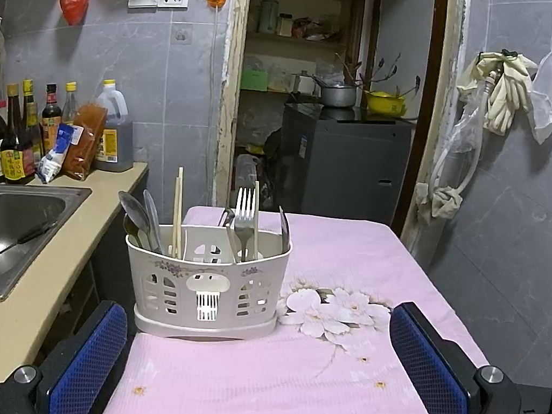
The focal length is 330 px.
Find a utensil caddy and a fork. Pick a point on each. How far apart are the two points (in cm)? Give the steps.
Utensil caddy: at (172, 289), depth ≈ 35.4 cm
Fork: at (244, 216), depth ≈ 40.1 cm
Gap in the image plane ≈ 11.2 cm
Depth gap = 40.1 - 35.4 = 4.7 cm
Total distance = sqrt(gap in the image plane^2 + depth gap^2) = sqrt(11.2^2 + 4.7^2) = 12.1 cm
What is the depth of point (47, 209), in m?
0.69
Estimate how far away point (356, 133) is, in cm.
135.6
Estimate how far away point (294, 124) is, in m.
1.58
